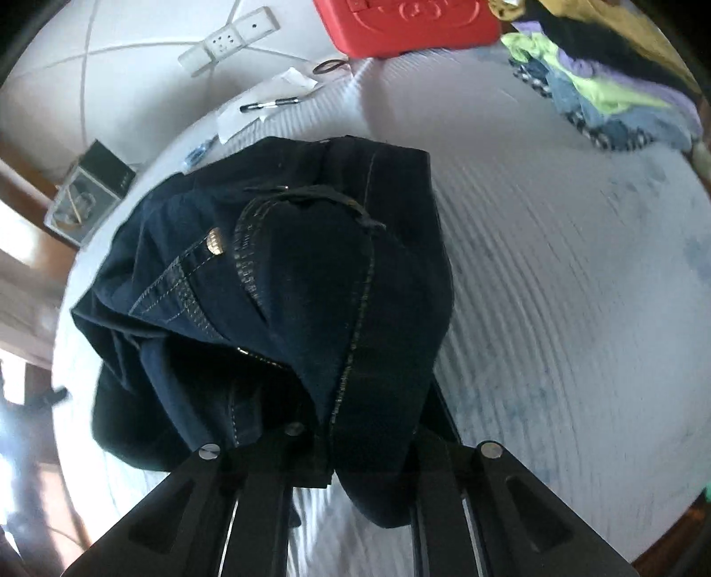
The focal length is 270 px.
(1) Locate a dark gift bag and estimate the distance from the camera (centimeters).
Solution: Dark gift bag not found
(2) pen visible? (yes/no)
Solution: Yes
(3) How far is the point at (519, 377) from where the picture was taken (centimeters)? Number only.
Solution: 15.4
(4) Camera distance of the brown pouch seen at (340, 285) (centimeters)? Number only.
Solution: Not in frame
